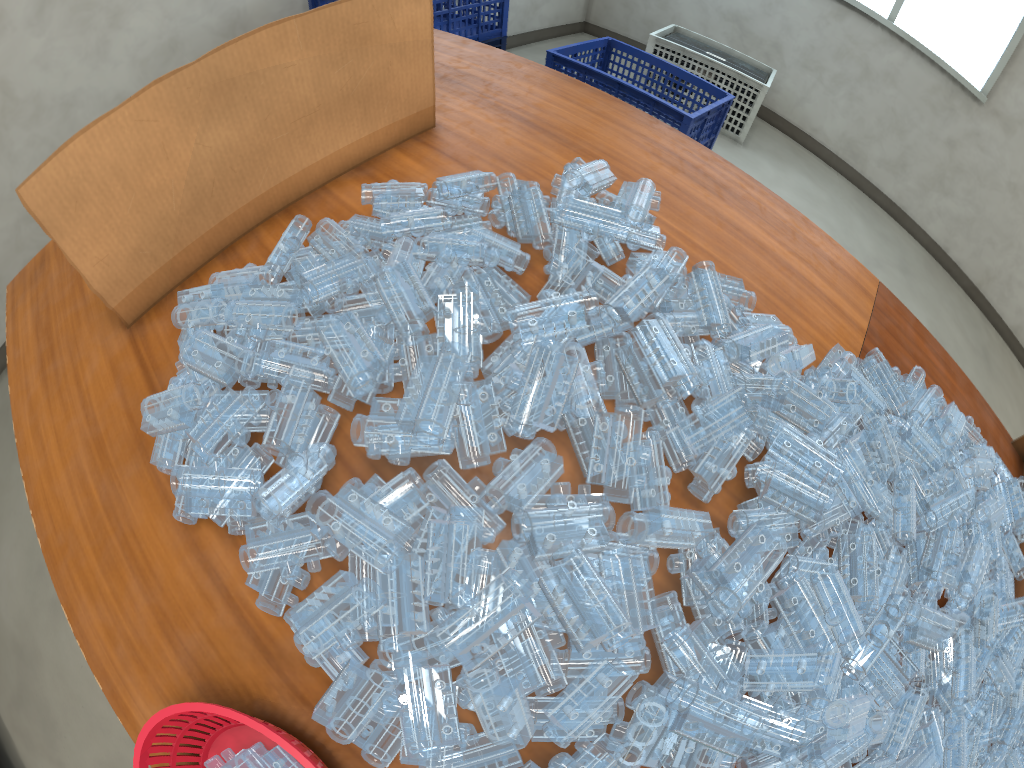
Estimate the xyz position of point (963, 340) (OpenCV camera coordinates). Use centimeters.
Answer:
(261.6, -25.2, 160.7)

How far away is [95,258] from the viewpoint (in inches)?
13.24

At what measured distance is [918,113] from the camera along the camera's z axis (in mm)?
1461

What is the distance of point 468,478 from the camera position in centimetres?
39.0

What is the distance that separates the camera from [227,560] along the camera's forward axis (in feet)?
1.087

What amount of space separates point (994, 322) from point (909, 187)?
114.4 centimetres

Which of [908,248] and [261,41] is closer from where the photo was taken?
[261,41]

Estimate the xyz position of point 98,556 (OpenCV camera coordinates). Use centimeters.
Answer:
(-44.8, 18.7, 30.5)

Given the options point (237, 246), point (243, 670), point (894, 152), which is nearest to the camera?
point (243, 670)

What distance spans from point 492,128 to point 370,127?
20.5 centimetres

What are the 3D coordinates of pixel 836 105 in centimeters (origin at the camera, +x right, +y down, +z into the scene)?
(203.3, -174.5, 186.1)

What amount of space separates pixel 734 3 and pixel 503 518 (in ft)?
10.711

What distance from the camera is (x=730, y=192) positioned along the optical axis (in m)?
0.625

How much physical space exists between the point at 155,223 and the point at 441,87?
0.579 metres

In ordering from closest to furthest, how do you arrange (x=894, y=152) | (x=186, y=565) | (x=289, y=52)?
(x=186, y=565) → (x=289, y=52) → (x=894, y=152)

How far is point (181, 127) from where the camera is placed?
1.091ft

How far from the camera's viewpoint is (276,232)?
513mm

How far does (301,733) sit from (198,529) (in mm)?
214

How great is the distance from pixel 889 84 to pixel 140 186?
3262 millimetres

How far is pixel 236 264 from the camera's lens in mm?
486

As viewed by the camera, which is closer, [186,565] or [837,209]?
[186,565]

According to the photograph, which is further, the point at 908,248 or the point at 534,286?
the point at 908,248

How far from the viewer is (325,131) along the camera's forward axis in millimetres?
496
